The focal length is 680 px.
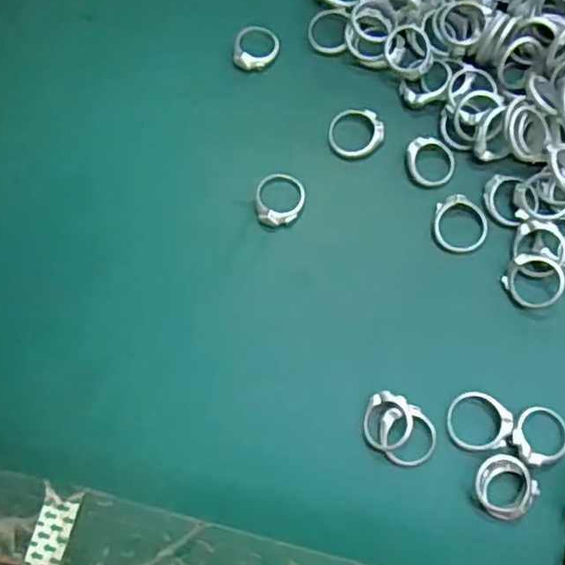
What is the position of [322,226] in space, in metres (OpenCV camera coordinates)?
(0.016, -0.022, 0.268)

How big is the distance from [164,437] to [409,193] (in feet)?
0.439

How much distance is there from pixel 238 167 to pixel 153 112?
43 millimetres

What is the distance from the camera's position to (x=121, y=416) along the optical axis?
251 mm

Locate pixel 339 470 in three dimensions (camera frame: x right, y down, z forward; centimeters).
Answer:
(2.1, 6.9, 24.7)

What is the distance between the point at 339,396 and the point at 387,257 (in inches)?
2.25

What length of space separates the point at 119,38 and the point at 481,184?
163 mm

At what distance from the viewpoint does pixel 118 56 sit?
288mm

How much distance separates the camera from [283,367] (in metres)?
0.256

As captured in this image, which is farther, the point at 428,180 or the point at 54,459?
the point at 428,180

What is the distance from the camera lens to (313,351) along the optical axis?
25.7 centimetres

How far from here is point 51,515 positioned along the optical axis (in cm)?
24.2

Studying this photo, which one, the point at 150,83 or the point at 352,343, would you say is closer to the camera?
the point at 352,343

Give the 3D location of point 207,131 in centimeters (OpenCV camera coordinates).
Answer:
(-3.0, -6.2, 27.9)

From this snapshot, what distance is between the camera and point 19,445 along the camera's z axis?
0.247 metres

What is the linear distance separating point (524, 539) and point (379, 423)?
0.211 feet

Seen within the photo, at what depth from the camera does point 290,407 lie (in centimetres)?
25.3

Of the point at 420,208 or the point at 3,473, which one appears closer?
the point at 3,473

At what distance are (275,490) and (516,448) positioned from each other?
3.46 inches

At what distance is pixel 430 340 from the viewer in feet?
0.840

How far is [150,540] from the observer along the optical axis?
0.239 metres
